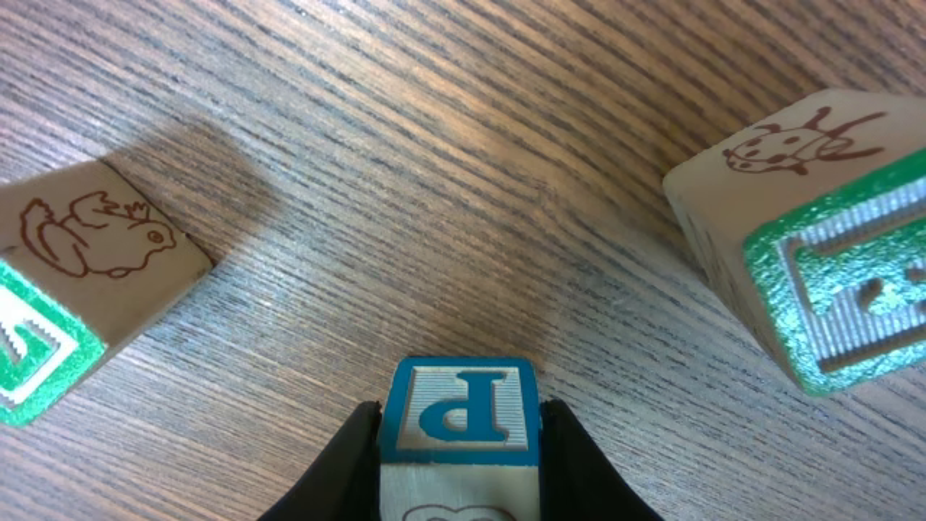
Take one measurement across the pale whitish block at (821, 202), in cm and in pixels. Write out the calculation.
Actual size ≈ 4.2 cm
Opposite edges: (778, 111), (899, 364)
Apparent size = √((899 − 778)² + (364 − 111)²) = 280 px
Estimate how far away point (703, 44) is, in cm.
7.5
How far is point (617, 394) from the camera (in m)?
0.106
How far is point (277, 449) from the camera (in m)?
0.121
